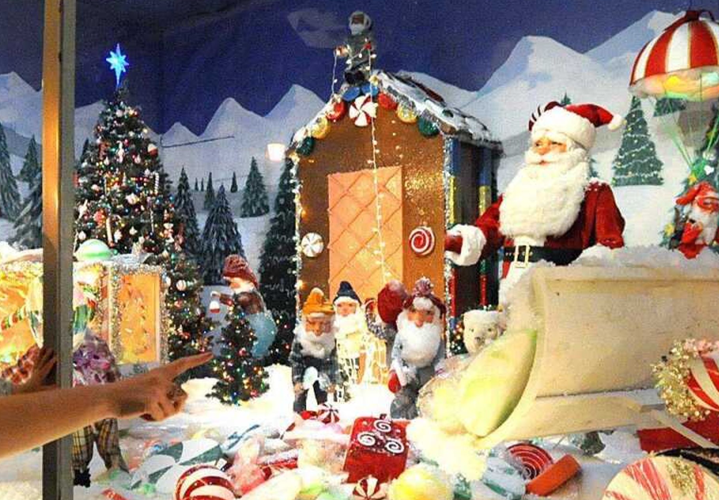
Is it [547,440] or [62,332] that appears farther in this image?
[547,440]

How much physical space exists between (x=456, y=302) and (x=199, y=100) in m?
3.23

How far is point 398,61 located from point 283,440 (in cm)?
418

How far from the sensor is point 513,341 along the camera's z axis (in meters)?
2.23

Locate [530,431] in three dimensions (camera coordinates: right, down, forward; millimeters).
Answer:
(459, 491, 2246)

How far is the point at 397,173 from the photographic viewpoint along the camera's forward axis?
21.1ft

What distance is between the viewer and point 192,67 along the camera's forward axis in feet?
24.9

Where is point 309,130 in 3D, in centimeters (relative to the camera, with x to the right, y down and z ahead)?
(-40, -94, 678)

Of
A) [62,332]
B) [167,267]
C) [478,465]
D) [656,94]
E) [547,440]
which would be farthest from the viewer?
[167,267]

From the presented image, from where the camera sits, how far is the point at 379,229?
21.1 feet

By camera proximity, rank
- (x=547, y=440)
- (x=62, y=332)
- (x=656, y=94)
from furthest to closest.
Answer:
(x=656, y=94) → (x=547, y=440) → (x=62, y=332)

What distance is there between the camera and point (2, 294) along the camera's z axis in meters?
3.84

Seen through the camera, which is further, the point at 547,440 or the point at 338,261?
the point at 338,261

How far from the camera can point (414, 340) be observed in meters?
4.02

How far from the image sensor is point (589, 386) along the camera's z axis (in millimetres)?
2273

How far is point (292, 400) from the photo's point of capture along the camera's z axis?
5.20 meters

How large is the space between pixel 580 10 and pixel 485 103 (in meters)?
0.94

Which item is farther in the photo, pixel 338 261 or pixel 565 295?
pixel 338 261

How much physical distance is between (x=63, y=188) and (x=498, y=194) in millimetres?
4727

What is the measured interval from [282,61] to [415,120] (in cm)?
162

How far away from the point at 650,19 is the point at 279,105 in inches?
123

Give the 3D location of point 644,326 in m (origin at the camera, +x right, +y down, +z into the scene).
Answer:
(0.78, 0.22, 2.34)

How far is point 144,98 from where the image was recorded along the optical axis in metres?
7.74
